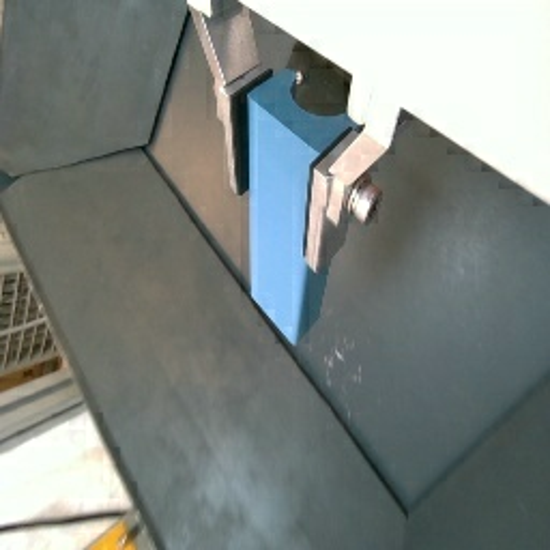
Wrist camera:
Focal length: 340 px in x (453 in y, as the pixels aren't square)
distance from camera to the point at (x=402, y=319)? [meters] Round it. Around 0.33 m
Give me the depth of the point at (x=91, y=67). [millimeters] Around 460 mm
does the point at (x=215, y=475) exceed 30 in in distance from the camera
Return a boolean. False
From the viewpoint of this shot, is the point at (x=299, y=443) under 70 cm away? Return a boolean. True
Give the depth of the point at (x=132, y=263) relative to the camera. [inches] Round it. Around 18 in
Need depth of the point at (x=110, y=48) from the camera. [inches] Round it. Around 18 in
